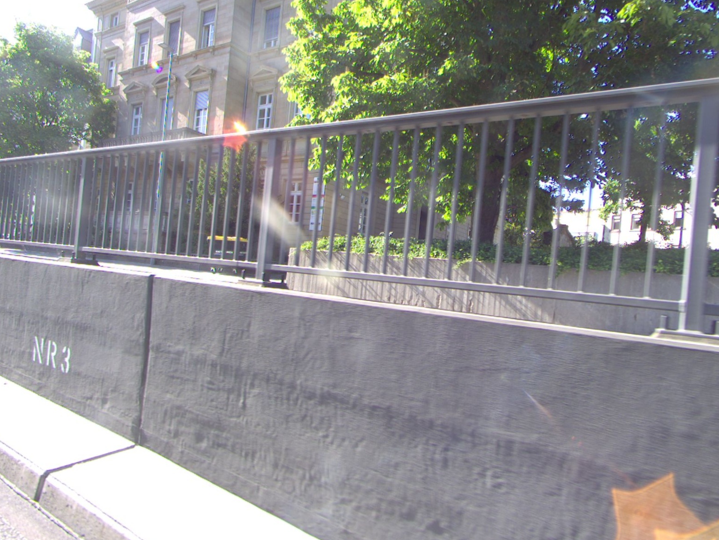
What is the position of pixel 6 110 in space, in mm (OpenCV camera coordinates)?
(-17647, -7690, 24097)

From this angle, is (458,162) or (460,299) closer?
(458,162)

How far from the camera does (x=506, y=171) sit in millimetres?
2206

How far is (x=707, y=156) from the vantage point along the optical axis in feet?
5.79

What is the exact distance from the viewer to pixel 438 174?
2.47 metres

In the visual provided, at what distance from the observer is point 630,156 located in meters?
1.91

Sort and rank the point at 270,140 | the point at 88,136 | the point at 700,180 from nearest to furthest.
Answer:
1. the point at 700,180
2. the point at 270,140
3. the point at 88,136

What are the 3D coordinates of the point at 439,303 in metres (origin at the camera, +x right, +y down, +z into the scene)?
(1.45, 0.57, 8.15)

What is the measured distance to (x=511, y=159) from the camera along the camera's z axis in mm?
2193

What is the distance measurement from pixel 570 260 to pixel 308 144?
595 cm

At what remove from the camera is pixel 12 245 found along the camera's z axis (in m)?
5.12

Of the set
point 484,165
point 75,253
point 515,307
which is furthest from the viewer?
point 515,307

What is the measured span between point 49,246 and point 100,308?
1738 millimetres

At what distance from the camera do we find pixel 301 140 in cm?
301

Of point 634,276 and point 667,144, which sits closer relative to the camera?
point 667,144

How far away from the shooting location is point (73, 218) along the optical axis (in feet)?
14.7

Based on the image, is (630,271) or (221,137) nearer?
(221,137)

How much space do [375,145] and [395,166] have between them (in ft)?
0.57

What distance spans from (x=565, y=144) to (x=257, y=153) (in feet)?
6.49

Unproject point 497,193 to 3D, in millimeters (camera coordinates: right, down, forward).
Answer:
(3309, -1743, 10811)

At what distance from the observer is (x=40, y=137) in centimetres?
2404

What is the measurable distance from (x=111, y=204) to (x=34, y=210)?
1.36 m

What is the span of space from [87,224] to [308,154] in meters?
2.70
